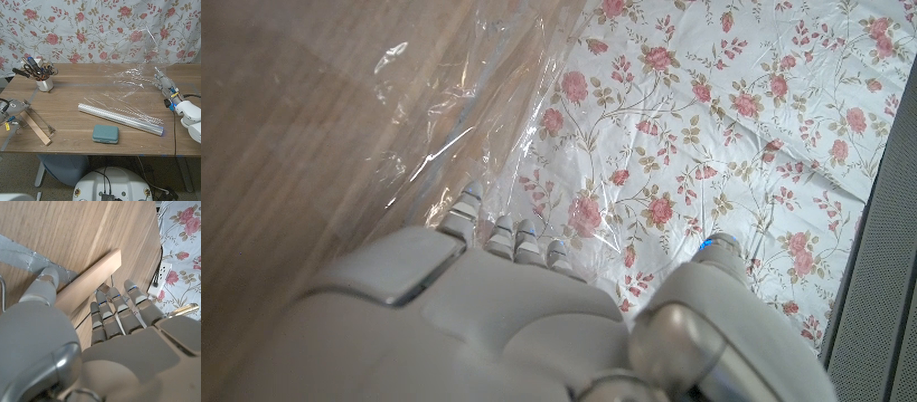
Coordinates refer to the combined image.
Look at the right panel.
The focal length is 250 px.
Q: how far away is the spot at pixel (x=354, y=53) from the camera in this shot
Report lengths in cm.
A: 12.0
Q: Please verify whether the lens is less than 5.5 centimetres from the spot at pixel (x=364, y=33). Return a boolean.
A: false
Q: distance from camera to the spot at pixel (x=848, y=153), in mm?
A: 644
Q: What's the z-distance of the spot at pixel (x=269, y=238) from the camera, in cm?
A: 11.9
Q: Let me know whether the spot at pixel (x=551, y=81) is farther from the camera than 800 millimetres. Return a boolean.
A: false
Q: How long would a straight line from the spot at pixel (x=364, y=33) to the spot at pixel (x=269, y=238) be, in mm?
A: 103
